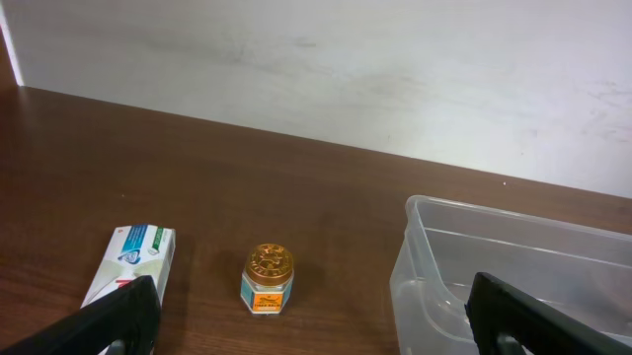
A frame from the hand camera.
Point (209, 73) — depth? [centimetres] Around 57.2 centimetres.
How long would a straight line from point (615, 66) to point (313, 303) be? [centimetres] Around 64.7 centimetres.
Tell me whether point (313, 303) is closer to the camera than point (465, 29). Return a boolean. True
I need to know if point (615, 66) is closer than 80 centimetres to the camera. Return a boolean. True
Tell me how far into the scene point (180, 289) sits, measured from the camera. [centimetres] Around 28.2 centimetres.
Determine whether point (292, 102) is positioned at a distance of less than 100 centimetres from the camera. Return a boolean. True
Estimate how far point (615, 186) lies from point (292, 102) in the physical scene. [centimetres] Around 68.2 centimetres.
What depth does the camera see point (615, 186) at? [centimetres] Around 65.4 centimetres.
